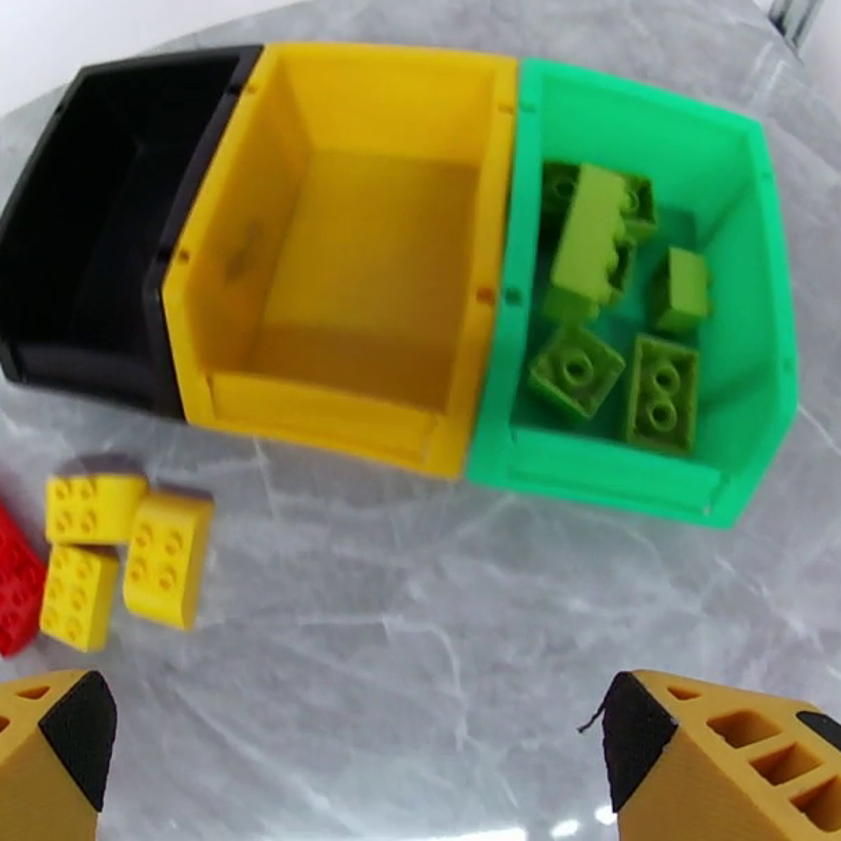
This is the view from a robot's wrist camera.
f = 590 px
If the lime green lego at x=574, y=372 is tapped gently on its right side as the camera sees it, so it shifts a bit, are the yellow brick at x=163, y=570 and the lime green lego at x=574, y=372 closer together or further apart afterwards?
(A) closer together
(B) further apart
A

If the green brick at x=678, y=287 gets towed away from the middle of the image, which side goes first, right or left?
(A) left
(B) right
B

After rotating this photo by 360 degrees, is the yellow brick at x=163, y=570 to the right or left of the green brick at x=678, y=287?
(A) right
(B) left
B

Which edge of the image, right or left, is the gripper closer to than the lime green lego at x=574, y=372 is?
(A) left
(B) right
A

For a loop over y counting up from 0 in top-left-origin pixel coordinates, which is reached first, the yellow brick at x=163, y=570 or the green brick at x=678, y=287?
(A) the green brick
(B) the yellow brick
A

